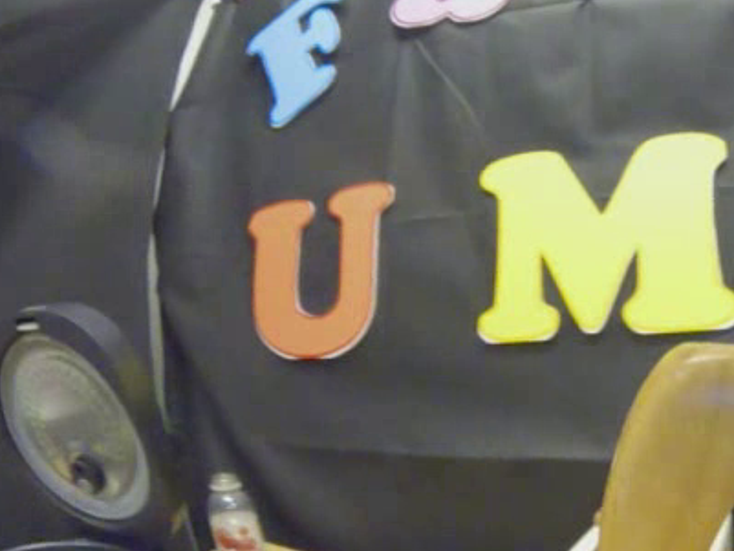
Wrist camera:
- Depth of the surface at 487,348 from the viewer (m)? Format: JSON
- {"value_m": 0.798}
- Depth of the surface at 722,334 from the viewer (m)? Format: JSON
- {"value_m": 0.612}
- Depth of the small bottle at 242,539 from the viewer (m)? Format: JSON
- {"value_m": 0.668}
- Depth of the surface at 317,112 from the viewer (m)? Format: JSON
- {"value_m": 1.097}
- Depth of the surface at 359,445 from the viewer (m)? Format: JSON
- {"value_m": 0.889}
